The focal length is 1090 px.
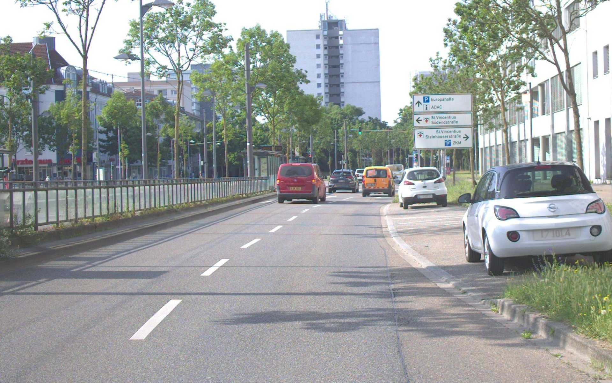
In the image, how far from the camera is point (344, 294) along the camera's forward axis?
43.5 feet

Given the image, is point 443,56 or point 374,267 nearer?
point 374,267

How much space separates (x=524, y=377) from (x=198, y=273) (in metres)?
8.70

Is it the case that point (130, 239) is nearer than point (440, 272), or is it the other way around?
point (440, 272)

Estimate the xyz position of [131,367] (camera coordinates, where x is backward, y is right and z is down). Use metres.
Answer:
(-8.48, -1.34, 1.38)

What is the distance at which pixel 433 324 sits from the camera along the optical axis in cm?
1051

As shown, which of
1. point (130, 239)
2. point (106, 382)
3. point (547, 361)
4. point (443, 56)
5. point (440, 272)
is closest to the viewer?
point (106, 382)

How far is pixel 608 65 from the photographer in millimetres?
55494

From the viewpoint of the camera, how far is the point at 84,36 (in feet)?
88.8

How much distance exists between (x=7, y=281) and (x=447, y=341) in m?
7.52

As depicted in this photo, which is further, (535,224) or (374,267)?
(374,267)

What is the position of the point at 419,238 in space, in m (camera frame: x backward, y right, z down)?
(-22.41, 2.36, 1.04)

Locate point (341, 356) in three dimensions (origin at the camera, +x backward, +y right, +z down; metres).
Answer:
(-8.90, 0.31, 1.37)

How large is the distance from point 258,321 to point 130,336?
144 cm

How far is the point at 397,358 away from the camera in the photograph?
8.82 metres

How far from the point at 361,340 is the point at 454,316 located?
163 centimetres

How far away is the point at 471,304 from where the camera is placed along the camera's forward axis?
1192 centimetres

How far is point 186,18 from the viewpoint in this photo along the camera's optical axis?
123 ft

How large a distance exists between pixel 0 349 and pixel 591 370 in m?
4.87

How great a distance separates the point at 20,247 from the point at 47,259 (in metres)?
0.84

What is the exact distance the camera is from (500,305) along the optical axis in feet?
36.7

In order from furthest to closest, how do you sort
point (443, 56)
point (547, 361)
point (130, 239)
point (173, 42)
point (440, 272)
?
point (443, 56) → point (173, 42) → point (130, 239) → point (440, 272) → point (547, 361)

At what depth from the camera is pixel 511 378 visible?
7.78 metres
